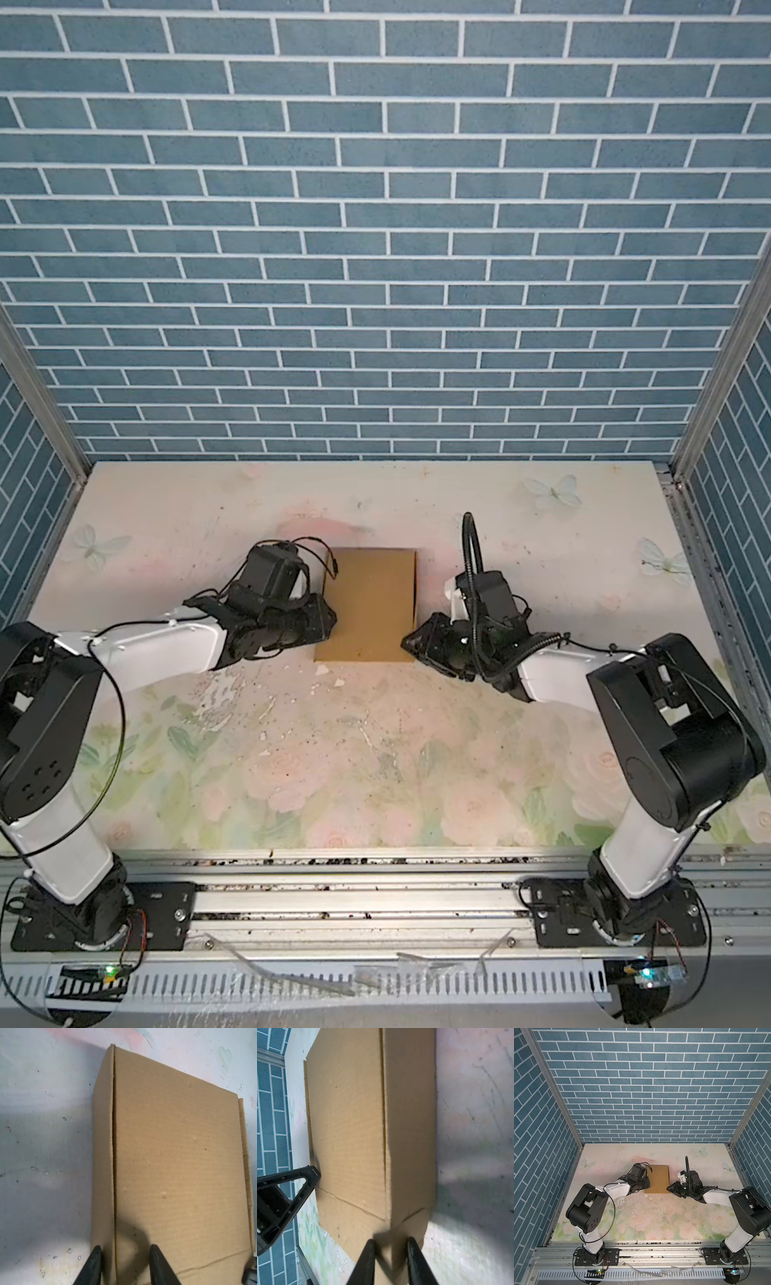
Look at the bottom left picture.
Query: Which gripper-frame move puts the fingers right at the lid near column 181, row 1161? Answer in centimetres.
Result: Right 4.7 centimeters, up 4.0 centimeters, forward 4.4 centimeters.
